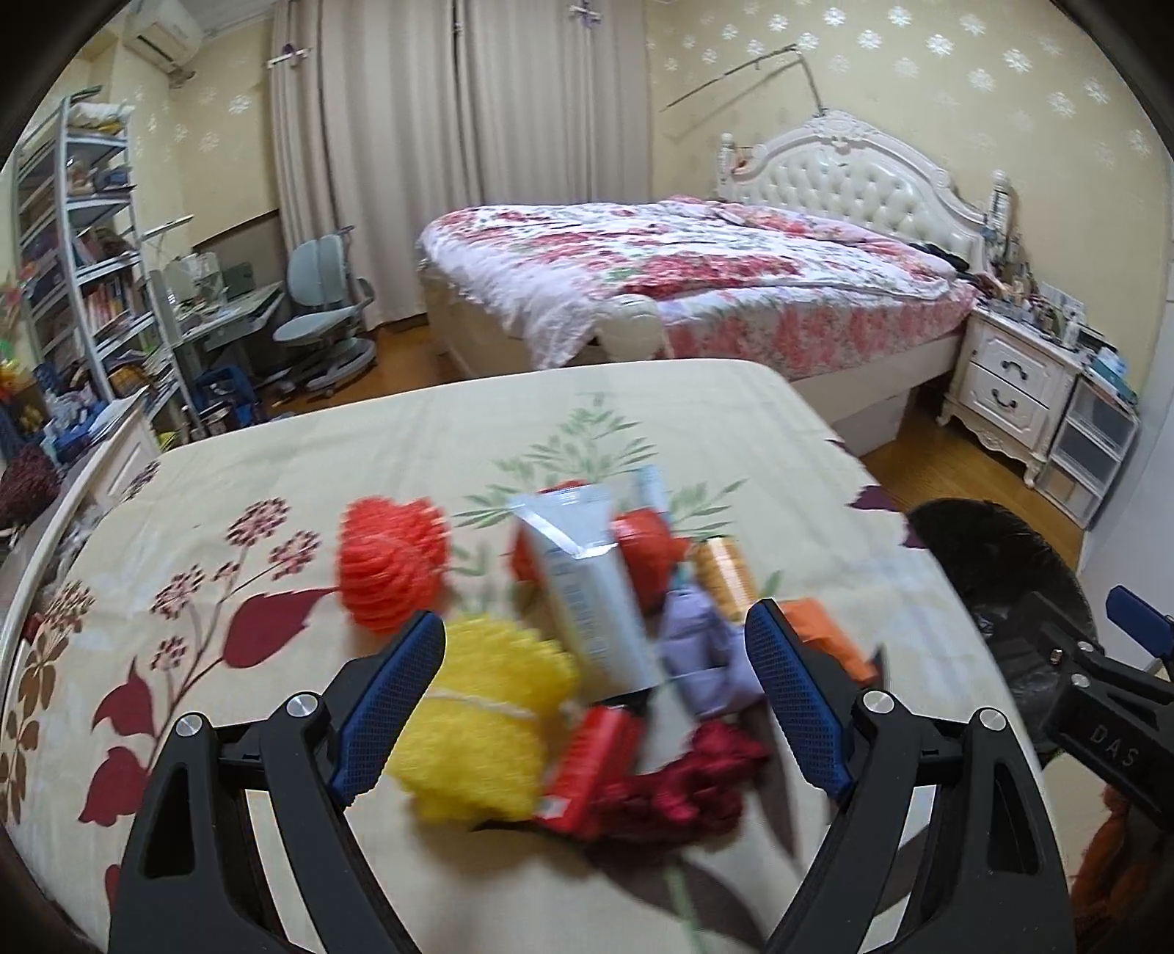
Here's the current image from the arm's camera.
What's the camera's distance to the orange bottle in cm?
Answer: 19 cm.
For a two-finger grasp, how wide is the white tube in cm?
Answer: 3 cm.
Is the table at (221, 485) nearer the camera than the white tube, or is it the reverse?
Answer: The white tube.
Depth of the grey chair from the viewer in cm?
Answer: 189 cm.
Seen from the camera, which is farther off, the red packet or the lilac wrapper?
Answer: The lilac wrapper.
